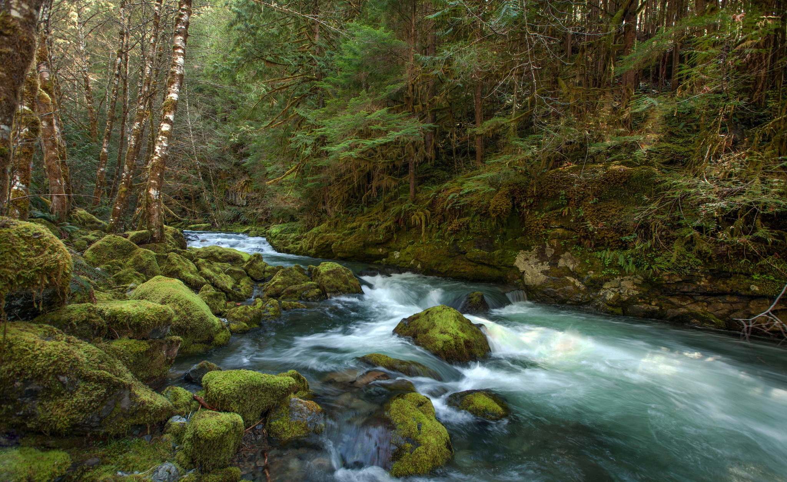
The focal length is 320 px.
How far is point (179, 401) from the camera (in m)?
3.04
